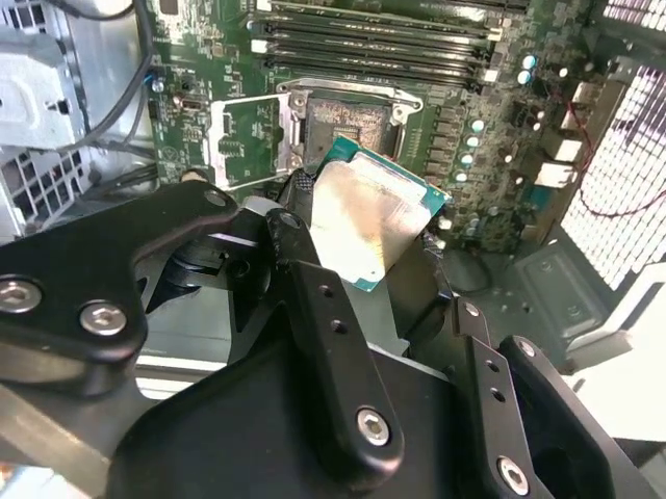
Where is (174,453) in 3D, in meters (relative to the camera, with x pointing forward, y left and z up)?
(0.053, 0.020, -0.027)

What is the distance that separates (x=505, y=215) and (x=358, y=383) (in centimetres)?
31.1

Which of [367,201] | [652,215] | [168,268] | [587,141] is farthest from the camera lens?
[587,141]

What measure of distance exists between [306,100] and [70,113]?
0.466ft

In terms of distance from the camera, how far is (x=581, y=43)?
264 mm

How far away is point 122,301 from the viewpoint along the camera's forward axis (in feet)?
0.210

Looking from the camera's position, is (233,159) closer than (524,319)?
No

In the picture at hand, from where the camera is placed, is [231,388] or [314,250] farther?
[314,250]

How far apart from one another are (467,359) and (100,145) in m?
0.331

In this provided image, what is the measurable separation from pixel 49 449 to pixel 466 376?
0.074m

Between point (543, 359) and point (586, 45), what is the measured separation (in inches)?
9.84

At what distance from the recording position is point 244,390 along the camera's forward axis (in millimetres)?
65

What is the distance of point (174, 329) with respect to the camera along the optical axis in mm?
253

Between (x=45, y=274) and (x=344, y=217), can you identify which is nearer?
(x=45, y=274)

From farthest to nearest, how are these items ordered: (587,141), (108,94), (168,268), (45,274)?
1. (108,94)
2. (587,141)
3. (168,268)
4. (45,274)

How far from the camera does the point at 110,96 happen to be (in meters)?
0.304

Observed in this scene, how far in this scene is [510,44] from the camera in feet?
0.870

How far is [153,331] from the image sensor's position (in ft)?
0.815

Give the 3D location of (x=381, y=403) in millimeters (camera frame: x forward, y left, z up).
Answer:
(66, -8, -25)

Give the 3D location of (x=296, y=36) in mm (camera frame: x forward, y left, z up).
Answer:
(264, 22, 136)

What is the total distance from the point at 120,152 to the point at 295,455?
1.109ft

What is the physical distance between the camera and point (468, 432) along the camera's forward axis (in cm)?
7.3

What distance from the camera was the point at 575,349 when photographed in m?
0.239
